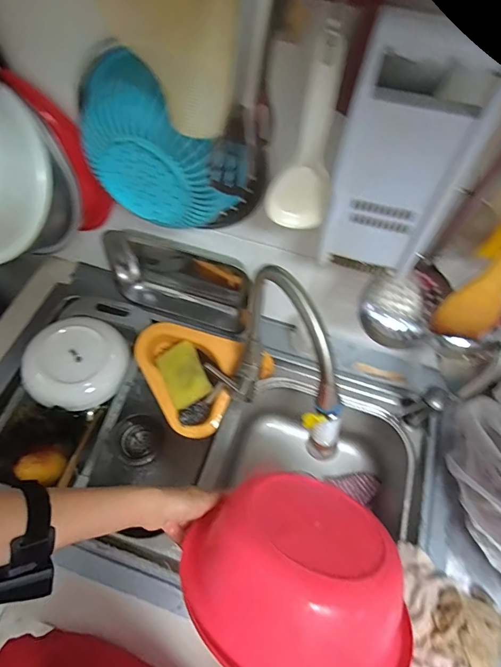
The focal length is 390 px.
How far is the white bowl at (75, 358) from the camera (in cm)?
74.9
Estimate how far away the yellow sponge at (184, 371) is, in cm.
73.5
